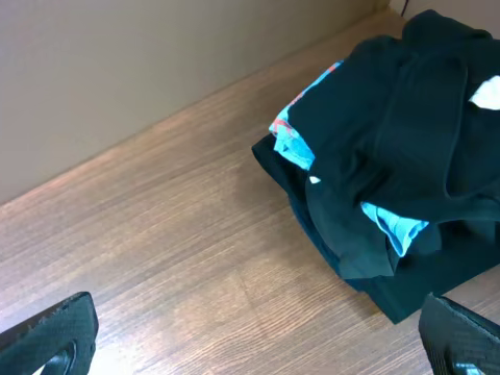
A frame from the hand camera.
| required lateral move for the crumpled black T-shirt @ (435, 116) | right |
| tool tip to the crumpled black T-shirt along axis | 20.1 cm |
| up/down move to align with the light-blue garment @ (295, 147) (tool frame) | down 5.5 cm |
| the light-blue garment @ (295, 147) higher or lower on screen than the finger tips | higher |
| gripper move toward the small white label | right 18.3 cm; up 2.7 cm; forward 20.1 cm |
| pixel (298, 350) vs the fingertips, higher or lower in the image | lower |
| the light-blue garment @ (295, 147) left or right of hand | right |
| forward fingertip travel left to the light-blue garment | 31.8 cm |
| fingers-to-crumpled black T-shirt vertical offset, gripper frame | up 1.0 cm |
